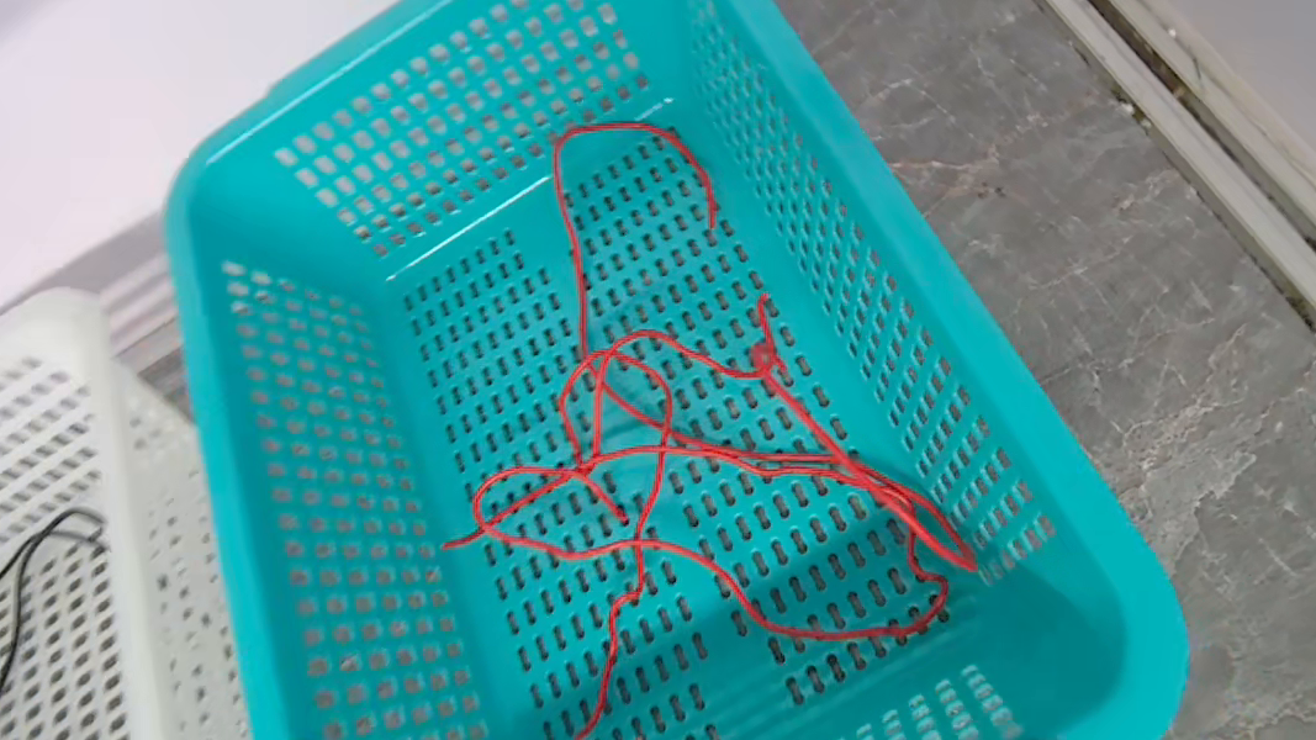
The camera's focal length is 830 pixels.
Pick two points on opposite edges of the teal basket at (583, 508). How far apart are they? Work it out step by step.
Actual size ~ 25.8 cm
Edge pixels: (254, 728), (952, 263)
Size in the image = sqrt((952 - 254)**2 + (728 - 263)**2) = 839 px
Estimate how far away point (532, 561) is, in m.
0.368
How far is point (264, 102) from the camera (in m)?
0.366
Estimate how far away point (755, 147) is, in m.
0.354
